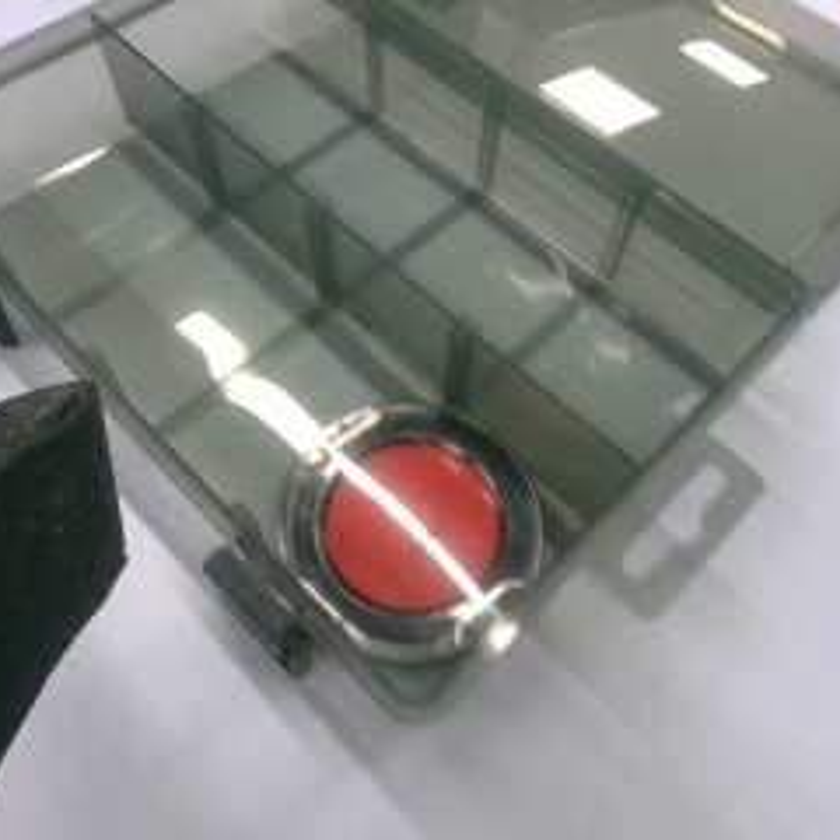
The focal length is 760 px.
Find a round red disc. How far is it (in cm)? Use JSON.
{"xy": [386, 568], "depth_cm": 17.5}
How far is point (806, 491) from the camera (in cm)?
19.6
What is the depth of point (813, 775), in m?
0.164
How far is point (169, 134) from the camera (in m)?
0.222
